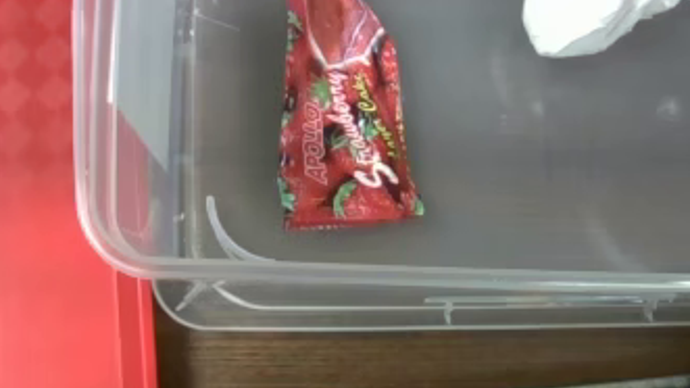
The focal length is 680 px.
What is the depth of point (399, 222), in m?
0.279
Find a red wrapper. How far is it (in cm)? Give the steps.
Pixel: (340, 99)
Edge pixels: (287, 74), (396, 57)
Size in pixels = sqrt((396 - 287)**2 + (74 - 57)**2) = 110 px
True size ~ 4.6 cm
Distance = focal length * true size / size in pixels = 680 * 4.6 / 110 = 28.4 cm
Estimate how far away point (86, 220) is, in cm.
16.8
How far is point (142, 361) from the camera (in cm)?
25.9
